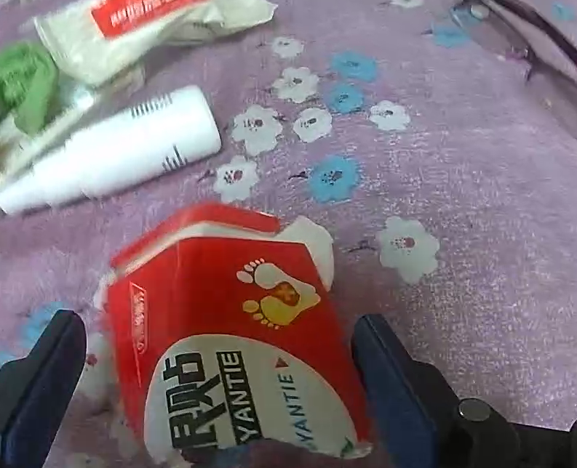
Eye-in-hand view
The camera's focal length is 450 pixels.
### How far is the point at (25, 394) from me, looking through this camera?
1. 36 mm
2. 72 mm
2.

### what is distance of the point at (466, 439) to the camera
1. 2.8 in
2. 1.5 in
1.

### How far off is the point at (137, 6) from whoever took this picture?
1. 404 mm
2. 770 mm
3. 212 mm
3.

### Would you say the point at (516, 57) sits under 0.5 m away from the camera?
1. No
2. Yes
2.

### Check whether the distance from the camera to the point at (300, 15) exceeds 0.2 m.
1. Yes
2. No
1.

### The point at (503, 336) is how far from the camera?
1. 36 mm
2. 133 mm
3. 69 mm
2.

